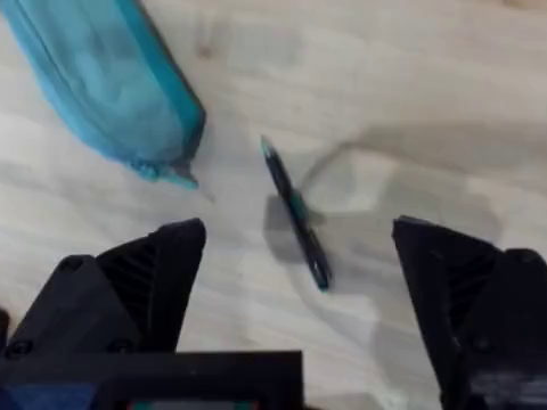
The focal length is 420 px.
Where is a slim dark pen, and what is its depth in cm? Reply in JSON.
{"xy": [315, 254], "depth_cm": 36.0}
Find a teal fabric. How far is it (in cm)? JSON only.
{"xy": [116, 91], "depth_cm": 30.4}
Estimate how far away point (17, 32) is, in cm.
28.0
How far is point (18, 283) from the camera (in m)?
0.414
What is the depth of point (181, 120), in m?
0.337
